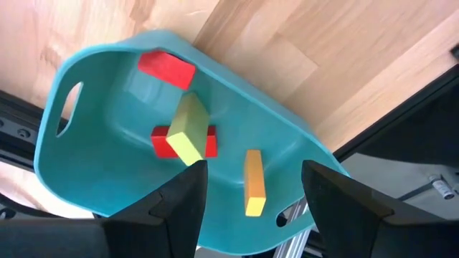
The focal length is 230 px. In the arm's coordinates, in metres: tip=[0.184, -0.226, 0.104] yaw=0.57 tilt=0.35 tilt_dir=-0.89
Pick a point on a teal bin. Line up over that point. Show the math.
Teal bin: at (107, 107)
Where the gripper would land: (239, 81)
Offset right in the image ~ -0.119 m
Offset up in the image ~ -0.032 m
Image right, in the arm's axes = (cos(yaw), sin(yaw)) = (cos(0.57), sin(0.57)) = (0.842, 0.540)
Image up, in the arm's axes = (-sin(yaw), cos(yaw)) = (-0.540, 0.842)
Move = offset right * image right + offset up * image up = -0.119 * (0.842, 0.540) + (-0.032) * (-0.540, 0.842) = (-0.083, -0.091) m
Target = tip + move = (0.184, -0.226) + (-0.083, -0.091) = (0.101, -0.317) m
Length of the move = sqrt((-0.083)**2 + (-0.091)**2) = 0.123 m
Lined up before moving (within 0.02 m)? 0.123 >= 0.02, so no
